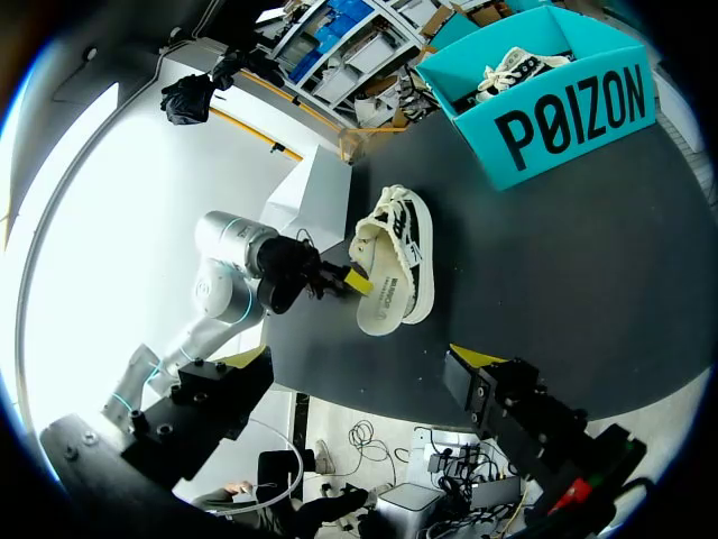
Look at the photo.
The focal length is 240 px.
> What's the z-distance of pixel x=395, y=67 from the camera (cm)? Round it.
About 197 centimetres
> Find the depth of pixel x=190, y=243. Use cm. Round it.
About 133 centimetres
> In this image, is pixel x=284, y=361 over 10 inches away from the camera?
Yes
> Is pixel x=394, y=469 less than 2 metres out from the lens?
Yes
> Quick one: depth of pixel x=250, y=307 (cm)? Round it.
About 41 centimetres
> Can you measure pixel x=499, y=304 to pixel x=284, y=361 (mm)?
About 582 millimetres
